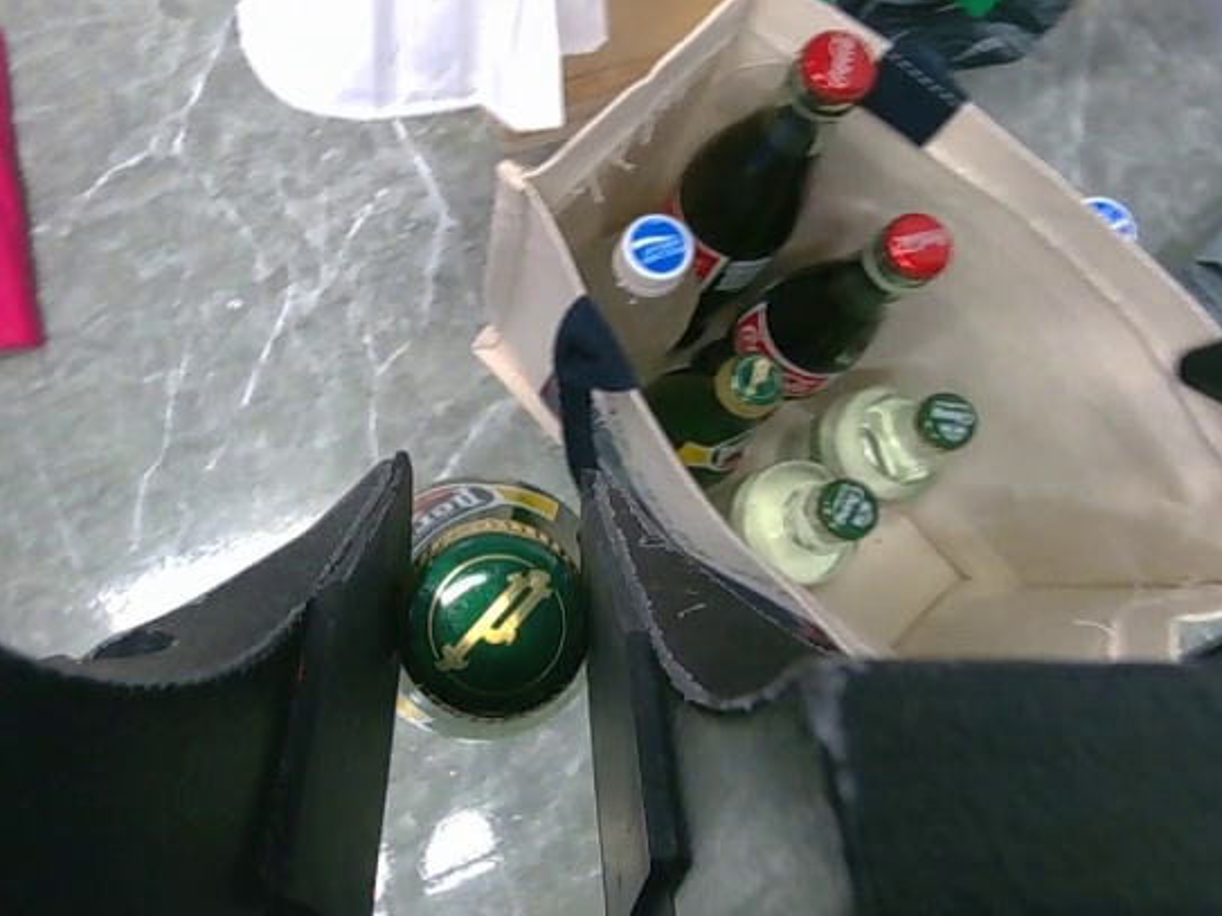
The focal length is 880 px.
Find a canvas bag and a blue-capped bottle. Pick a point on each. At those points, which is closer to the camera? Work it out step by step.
Canvas bag: at (1092, 527), depth ≈ 41.7 cm
Blue-capped bottle: at (642, 284), depth ≈ 37.7 cm
Depths: 37.7 < 41.7
Closer to the camera: blue-capped bottle
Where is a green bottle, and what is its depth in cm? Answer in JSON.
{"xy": [707, 415], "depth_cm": 41.3}
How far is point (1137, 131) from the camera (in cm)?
66.4
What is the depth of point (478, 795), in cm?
50.2
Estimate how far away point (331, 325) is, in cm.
56.2
